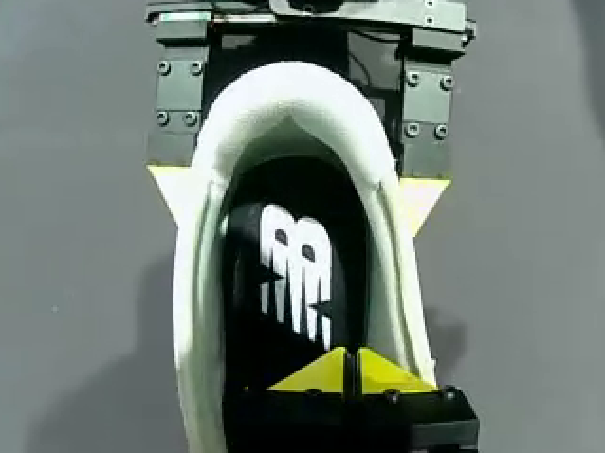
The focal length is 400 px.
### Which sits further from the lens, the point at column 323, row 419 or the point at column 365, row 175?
The point at column 365, row 175

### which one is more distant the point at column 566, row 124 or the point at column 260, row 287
The point at column 566, row 124

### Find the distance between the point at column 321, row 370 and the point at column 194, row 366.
Approx. 4.0 cm

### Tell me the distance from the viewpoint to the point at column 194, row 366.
Approx. 11.3 cm

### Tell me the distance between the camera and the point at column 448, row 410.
Approx. 7.9 cm

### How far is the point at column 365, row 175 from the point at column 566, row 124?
Approx. 20.1 cm

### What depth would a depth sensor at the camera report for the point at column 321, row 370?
Approx. 10.2 cm

